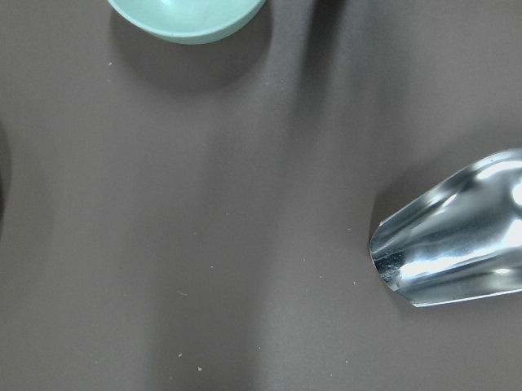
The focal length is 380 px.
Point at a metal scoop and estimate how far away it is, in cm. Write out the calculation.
Location: (450, 248)
Edges: (443, 181), (460, 300)
Size in the image = √((460 - 443)² + (300 - 181)²) = 120 px
Real size ≈ 9.3 cm
Depth = focal length × real size / size in the image = 380 × 9.3 / 120 = 29.5 cm
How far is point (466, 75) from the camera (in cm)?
29.8
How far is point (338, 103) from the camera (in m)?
0.303
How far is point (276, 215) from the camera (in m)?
0.305
